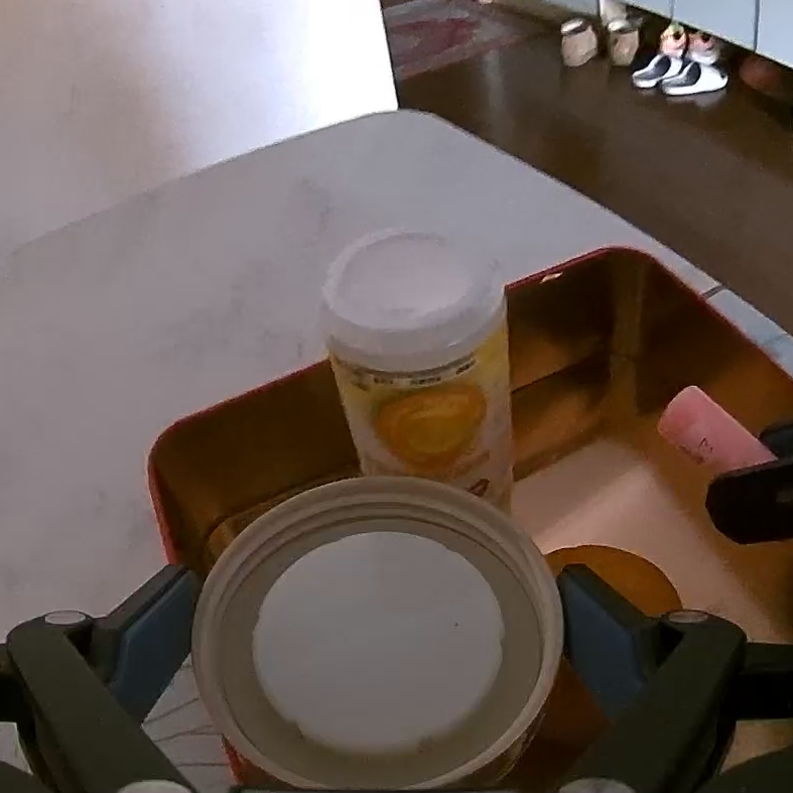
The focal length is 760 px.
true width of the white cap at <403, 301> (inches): 1.7
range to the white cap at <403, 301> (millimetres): 175
